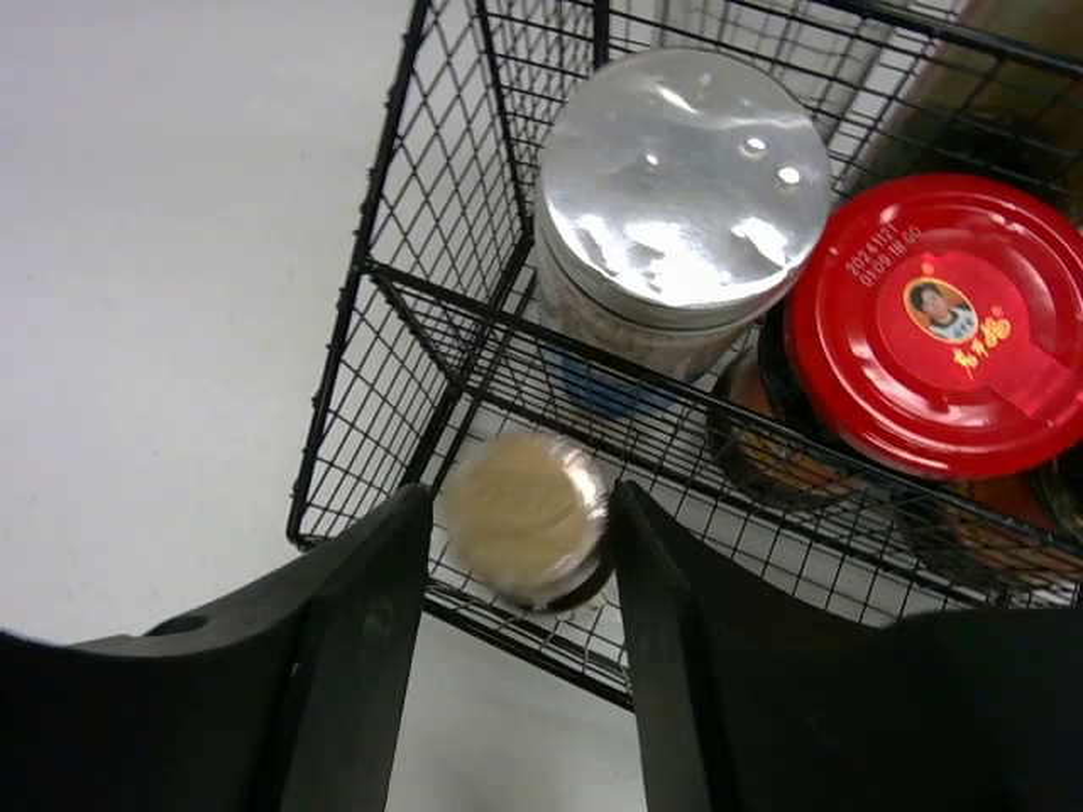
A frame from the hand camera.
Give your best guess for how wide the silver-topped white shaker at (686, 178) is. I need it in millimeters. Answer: 56 millimeters
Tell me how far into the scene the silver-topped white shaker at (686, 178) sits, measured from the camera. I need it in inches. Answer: 5 inches
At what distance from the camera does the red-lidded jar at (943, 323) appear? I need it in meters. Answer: 0.13 meters
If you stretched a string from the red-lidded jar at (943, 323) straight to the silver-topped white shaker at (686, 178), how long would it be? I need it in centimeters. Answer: 6 centimeters
